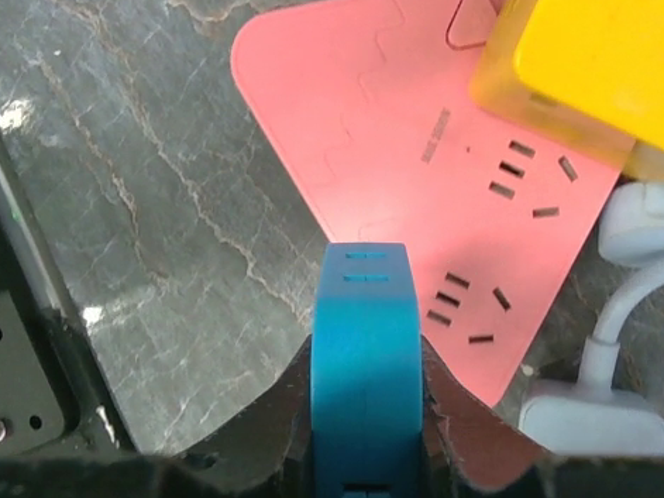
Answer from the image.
Prompt: Q: distance between the point at (158,89) and the point at (557,251)? (in centimetres) Round it.
Response: About 16 centimeters apart.

Prompt: For my depth test, please say which of the point at (71,124) and the point at (557,251) is the farther object.
Response: The point at (71,124) is further away.

Prompt: Who's closer to the camera, the point at (158,89) or the point at (329,234)?
Response: The point at (329,234) is in front.

Prompt: Identify whichever of the point at (382,134) and the point at (178,174) lies farther from the camera.
Response: Probably the point at (178,174).

Prompt: I need to know if the point at (605,160) is closer than 30 centimeters to the camera.
Response: Yes.

Prompt: Give the 3D distance separating the point at (178,174) and the point at (329,234). (in centimetres) Round it.
Response: The distance is about 9 centimeters.

